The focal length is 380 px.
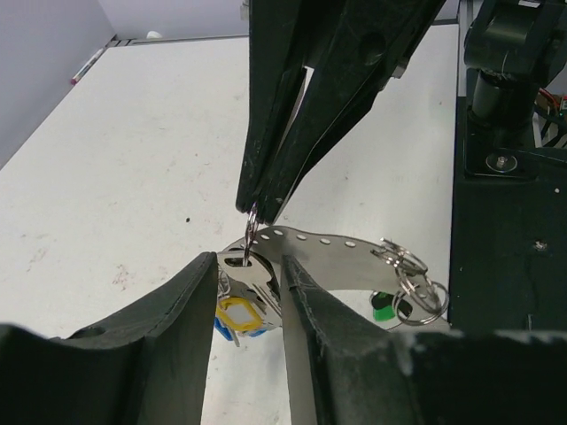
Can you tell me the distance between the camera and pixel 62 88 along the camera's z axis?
77.9cm

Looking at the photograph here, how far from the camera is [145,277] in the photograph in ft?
1.432

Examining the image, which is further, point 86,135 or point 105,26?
point 105,26

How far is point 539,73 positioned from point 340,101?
34.9cm

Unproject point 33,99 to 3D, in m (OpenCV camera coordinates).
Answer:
(-0.493, -0.223, 0.725)

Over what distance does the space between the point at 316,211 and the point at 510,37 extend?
24.9cm

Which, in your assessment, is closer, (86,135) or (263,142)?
(263,142)

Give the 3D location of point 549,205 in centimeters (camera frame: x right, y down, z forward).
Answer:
(26.6, -0.6, 39.6)

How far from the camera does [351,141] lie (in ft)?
1.667

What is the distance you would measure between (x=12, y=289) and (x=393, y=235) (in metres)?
0.469

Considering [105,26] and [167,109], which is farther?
[105,26]

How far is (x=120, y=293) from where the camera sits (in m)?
0.429

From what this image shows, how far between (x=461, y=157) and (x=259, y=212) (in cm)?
37.3

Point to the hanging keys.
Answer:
[240,310]

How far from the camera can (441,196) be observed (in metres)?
0.431

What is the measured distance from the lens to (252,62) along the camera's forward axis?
131 mm

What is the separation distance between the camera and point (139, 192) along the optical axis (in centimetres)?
52.8

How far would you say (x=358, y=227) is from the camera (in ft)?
1.394
